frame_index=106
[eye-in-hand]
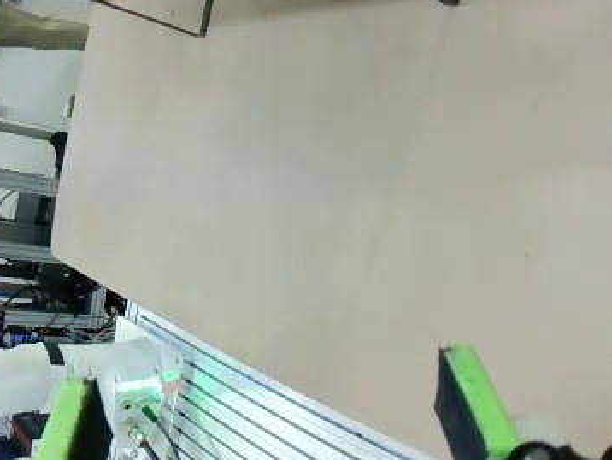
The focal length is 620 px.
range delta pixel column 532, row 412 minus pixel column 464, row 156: -6.6 centimeters
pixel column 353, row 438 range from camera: 73.0 centimeters
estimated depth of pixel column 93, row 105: 102.3 centimeters
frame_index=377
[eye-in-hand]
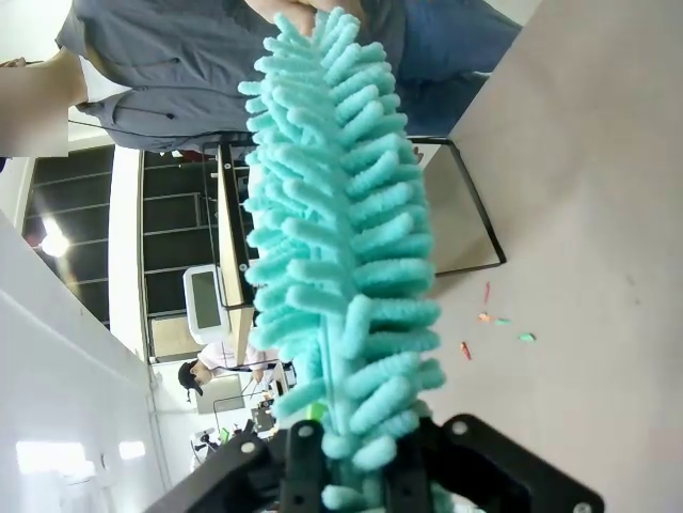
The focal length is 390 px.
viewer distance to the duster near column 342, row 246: 11.1 centimeters
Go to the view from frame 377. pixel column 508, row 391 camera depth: 49.7 centimeters
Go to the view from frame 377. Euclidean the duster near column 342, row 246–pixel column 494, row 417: 53.6 centimeters
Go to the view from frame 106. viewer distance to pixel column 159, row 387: 99.2 centimeters
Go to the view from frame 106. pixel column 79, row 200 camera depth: 101.9 centimeters
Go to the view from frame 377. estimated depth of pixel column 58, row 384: 252.5 centimeters
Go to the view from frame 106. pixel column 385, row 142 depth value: 55.5 centimeters
